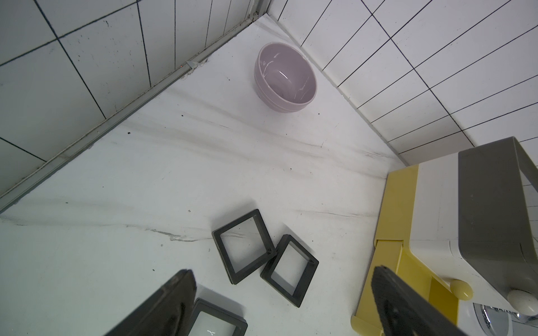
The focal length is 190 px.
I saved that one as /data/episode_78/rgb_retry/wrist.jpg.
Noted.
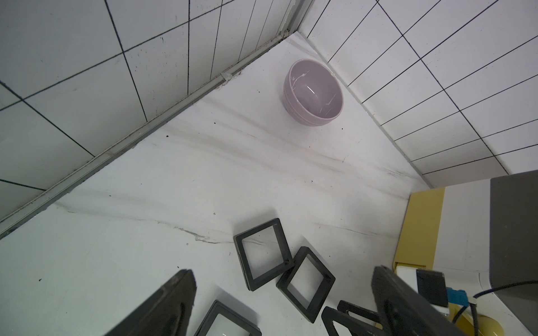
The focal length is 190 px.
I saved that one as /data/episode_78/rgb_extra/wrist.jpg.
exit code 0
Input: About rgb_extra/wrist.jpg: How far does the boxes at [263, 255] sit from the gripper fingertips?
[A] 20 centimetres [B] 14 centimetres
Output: A
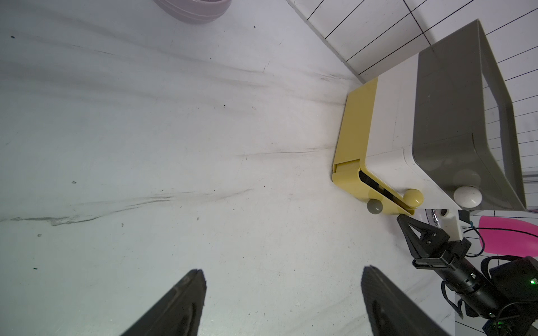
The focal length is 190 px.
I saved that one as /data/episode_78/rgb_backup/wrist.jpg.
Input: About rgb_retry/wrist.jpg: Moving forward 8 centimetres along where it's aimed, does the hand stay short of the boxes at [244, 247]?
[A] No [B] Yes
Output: B
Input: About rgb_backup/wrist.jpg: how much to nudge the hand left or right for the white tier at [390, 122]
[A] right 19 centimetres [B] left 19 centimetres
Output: A
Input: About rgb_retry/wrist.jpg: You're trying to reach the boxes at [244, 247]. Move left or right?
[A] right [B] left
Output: B
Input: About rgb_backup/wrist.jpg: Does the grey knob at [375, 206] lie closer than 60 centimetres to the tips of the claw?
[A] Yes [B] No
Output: A
